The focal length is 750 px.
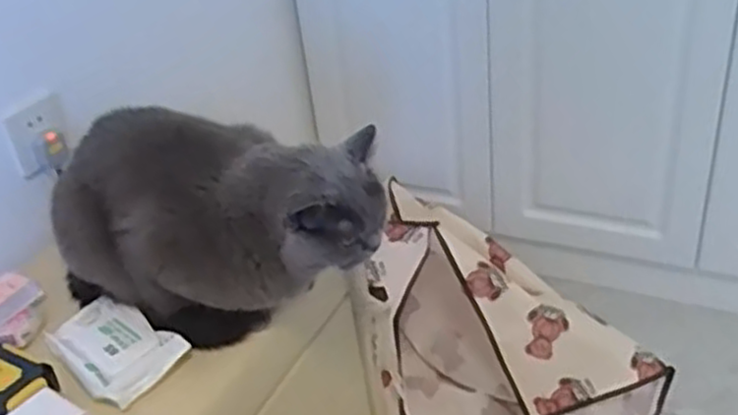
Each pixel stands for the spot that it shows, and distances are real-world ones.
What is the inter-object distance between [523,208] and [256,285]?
0.87 meters

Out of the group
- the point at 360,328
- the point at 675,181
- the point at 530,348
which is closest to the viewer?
the point at 360,328

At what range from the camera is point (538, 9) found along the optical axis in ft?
4.37

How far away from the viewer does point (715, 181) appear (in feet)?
4.31

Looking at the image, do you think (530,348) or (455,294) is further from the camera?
(455,294)

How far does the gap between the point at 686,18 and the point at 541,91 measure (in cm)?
28.7

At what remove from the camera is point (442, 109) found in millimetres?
1559

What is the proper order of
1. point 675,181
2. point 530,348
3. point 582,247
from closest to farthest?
point 530,348 → point 675,181 → point 582,247

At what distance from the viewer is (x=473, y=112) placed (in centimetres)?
149.5

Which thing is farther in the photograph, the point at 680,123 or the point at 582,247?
the point at 582,247

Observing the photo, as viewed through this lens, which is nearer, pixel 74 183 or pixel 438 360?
pixel 74 183

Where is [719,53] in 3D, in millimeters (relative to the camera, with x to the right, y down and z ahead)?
(568, -249, 1215)

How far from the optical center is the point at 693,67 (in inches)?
49.24

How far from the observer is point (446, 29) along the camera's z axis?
57.70 inches

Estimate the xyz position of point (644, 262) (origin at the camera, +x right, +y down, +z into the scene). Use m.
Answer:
(0.537, 0.107, 1.465)

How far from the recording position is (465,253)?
4.572ft

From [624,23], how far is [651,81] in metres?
0.11

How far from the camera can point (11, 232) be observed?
1088 millimetres

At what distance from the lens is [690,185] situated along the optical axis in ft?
4.38

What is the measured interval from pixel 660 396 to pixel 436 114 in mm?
694

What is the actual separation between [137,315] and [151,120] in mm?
216

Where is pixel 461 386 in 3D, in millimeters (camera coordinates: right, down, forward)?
(165, 319, 1333)

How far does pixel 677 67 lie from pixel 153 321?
3.113ft
